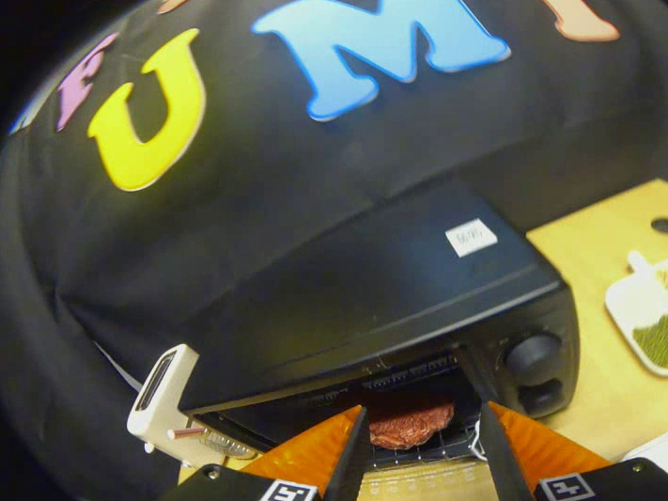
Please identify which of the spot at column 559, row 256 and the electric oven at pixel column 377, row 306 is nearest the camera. In the comparison between the spot at column 559, row 256 and the electric oven at pixel column 377, row 306, the closer to the camera is the electric oven at pixel column 377, row 306.
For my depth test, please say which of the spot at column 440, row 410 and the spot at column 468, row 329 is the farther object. Seen from the camera, of the spot at column 440, row 410 and the spot at column 468, row 329 the further one is the spot at column 440, row 410.
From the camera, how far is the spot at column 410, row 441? The distance between the camera and the spot at column 410, row 441 comes out to 19.7 centimeters.
